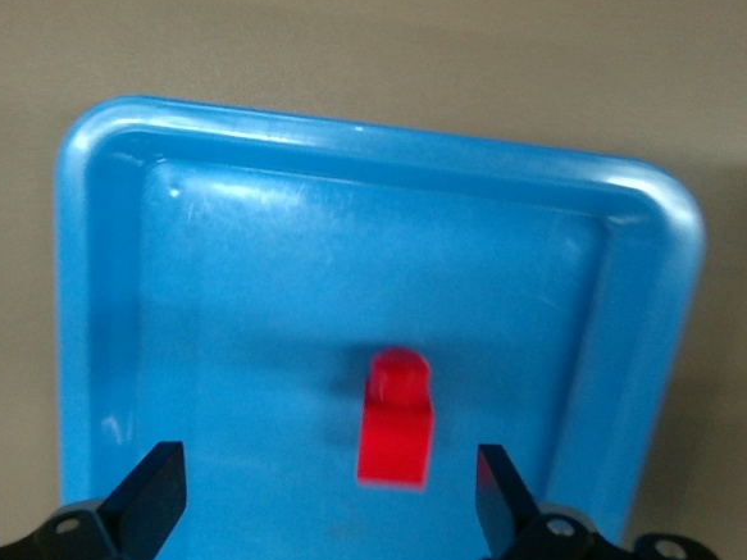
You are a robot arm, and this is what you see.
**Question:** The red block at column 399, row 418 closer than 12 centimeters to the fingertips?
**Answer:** yes

